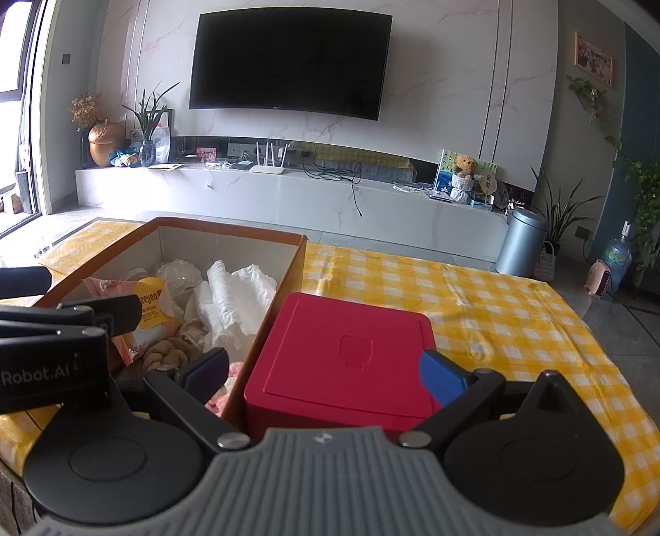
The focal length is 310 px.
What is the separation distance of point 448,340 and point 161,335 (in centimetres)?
34.3

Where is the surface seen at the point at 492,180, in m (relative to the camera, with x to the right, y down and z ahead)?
(1.020, -0.596, 1.633)

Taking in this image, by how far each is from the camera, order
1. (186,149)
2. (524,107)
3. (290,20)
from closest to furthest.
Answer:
(290,20) < (524,107) < (186,149)

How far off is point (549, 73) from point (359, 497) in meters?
2.339

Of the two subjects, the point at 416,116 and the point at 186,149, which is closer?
the point at 416,116

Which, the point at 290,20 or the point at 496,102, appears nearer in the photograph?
the point at 290,20

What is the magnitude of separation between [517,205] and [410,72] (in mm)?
1042

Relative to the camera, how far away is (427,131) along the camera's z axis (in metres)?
1.620

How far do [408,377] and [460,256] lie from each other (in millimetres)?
1708

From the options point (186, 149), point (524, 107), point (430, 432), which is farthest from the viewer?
point (186, 149)

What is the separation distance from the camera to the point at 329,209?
1.671 meters

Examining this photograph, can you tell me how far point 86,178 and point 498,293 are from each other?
2521 mm

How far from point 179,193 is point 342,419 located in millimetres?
1901

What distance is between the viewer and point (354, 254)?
0.581 metres

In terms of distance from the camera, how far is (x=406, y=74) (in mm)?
1470

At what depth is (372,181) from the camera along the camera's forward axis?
1.728m

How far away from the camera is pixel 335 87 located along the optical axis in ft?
4.833

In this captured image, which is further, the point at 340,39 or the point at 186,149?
the point at 186,149

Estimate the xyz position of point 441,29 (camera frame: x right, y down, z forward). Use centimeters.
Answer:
(68.4, -147.1, 128.4)

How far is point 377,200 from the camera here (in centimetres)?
162.3

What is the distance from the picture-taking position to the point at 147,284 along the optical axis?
252mm

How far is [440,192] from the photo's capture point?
171.7 centimetres

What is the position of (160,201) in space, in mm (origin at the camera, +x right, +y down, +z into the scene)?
(-1058, -491, 1737)
